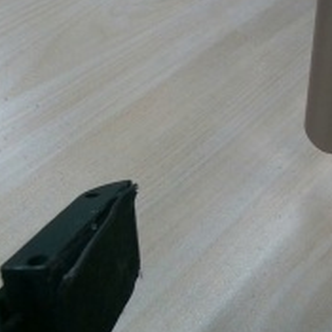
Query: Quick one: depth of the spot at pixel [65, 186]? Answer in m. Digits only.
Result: 0.18
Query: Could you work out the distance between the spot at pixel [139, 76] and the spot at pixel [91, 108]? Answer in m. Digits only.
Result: 0.03
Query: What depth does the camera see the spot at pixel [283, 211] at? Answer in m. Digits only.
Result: 0.15
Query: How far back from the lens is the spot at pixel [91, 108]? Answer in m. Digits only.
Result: 0.21
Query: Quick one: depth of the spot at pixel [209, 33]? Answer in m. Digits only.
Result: 0.23
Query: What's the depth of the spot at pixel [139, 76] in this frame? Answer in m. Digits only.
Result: 0.22
